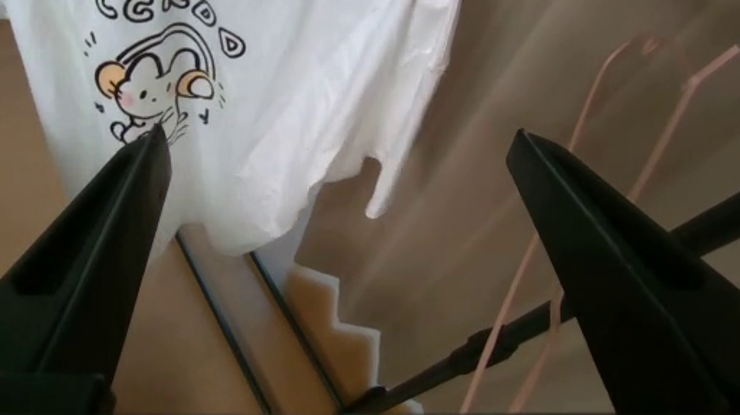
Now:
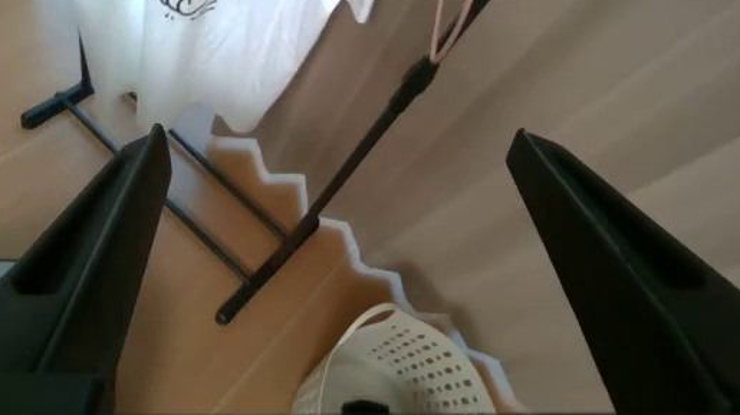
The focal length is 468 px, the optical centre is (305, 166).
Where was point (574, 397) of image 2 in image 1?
out of view
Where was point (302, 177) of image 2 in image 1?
[377, 334]
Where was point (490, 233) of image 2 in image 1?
out of view
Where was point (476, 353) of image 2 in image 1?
out of view
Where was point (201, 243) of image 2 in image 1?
[248, 384]
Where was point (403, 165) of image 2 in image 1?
[486, 377]
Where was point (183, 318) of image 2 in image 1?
out of view
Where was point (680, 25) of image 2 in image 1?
out of view
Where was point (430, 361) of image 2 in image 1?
out of view
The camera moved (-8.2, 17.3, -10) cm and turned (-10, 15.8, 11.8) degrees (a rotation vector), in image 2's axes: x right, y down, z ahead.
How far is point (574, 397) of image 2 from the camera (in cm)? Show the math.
Same point in image 1: out of view, so can't triangulate
Depth by eye ~ 108.7 cm
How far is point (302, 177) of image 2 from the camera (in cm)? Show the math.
Same point in image 1: (377, 334)
Lens distortion: small
Corrected for the turn = (377, 334) rotated by (10, -15.8, -11.8) degrees = (270, 241)
Parallax in y = 241 - 177 = 64 px
Pixels from centre = 241 - 166 = 75 px
Depth = (focal length * move down - pixels from centre * move ahead) / parallax = (468 * 17.3 - 75 * (-10)) / 64 = (8096.4 - (-750)) / 64 = 8846.4 / 64 = 138.2 cm
